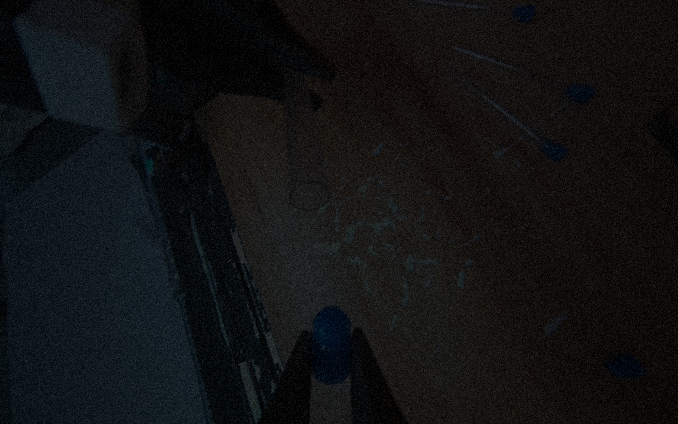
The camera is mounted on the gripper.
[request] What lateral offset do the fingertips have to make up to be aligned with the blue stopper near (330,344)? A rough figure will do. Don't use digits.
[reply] Left one millimetre.
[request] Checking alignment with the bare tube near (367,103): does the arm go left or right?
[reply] Right.
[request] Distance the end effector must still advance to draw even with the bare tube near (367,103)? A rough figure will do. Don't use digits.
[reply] Two hundred ninety-six millimetres.
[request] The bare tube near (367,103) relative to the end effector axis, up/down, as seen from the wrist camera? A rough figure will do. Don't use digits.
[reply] Up sixty millimetres.
